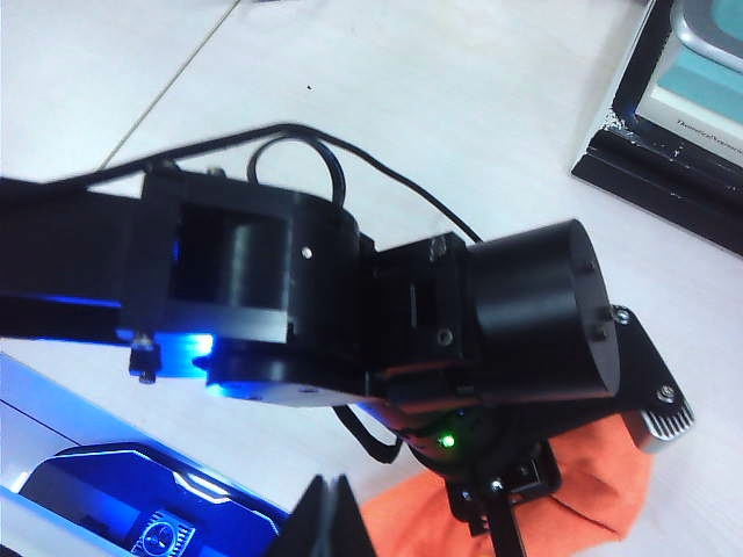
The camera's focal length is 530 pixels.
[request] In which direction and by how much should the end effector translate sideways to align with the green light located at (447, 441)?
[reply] For the green light located at (447, 441): 0.038 m to the right.
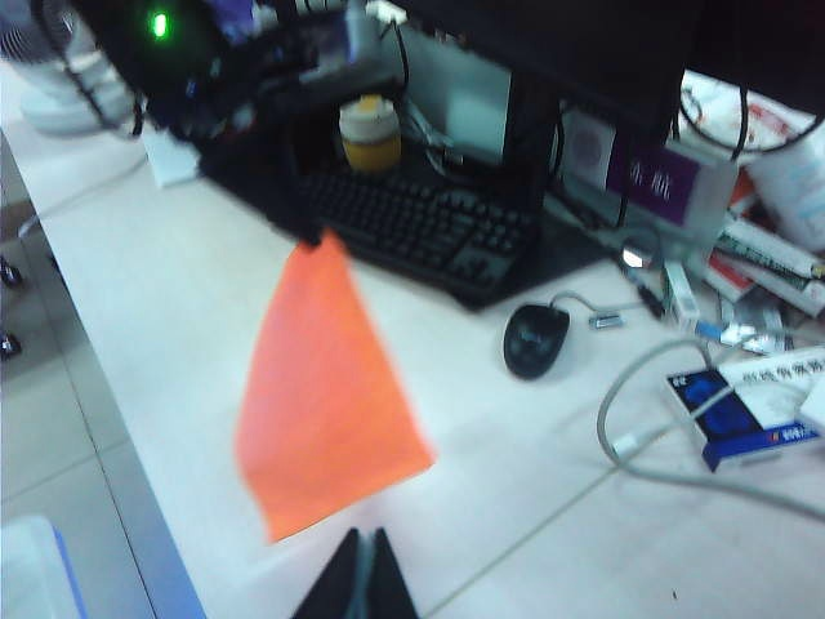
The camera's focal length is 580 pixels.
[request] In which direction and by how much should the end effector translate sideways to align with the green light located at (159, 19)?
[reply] For the green light located at (159, 19): 0.122 m to the left.
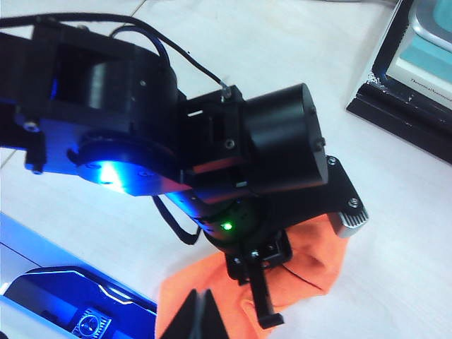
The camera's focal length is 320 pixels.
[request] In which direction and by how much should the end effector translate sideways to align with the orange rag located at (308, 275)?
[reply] For the orange rag located at (308, 275): 0.084 m to the right.
